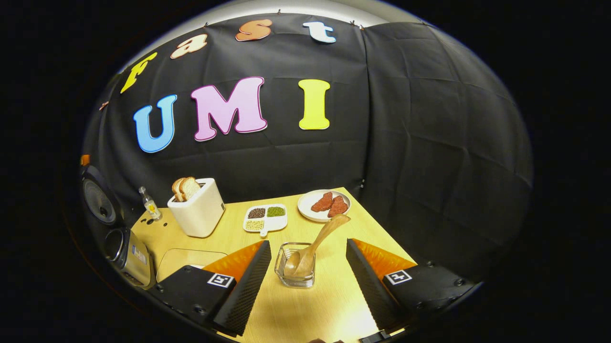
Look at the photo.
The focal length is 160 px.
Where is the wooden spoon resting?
The wooden spoon is resting in the clear square glass dish.
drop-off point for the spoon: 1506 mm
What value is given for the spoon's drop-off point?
1506 mm
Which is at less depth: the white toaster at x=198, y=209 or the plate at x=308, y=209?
The white toaster
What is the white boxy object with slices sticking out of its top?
A toaster with bread
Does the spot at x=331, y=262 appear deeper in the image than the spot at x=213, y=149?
No
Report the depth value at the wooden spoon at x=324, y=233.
25.8 centimetres
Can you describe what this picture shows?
A two-jawed gripper reaches over a light wooden table with a toaster, a divided dish, a plate of food and a spoon in a glass dish, in front of a black cloth with colourful letters.
